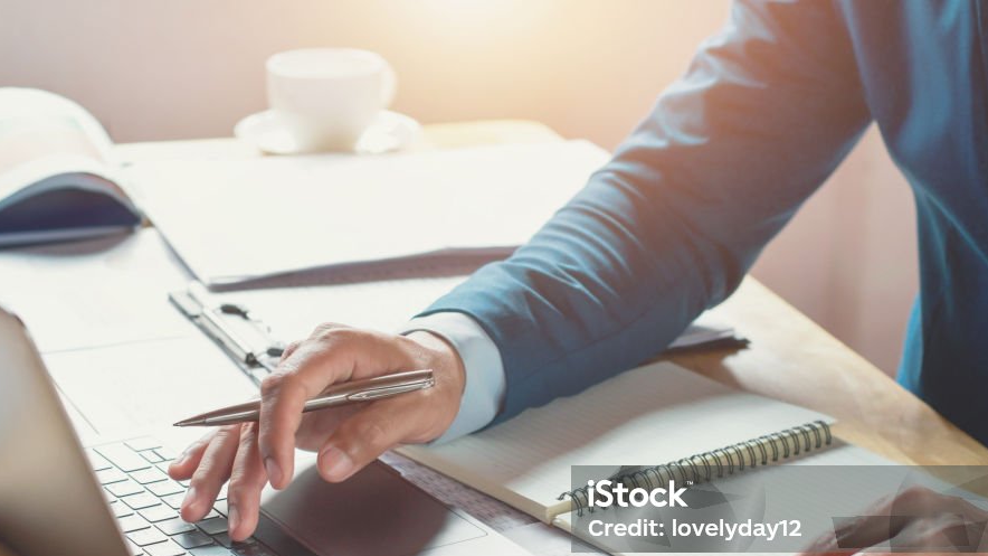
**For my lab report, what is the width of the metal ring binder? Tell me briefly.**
I'd put it at 0.5 in.

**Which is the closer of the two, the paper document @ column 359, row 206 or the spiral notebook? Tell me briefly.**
The closer one is the spiral notebook.

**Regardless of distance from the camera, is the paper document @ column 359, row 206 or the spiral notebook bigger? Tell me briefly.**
Going with the paper document.

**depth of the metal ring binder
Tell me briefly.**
The depth is 37.7 in.

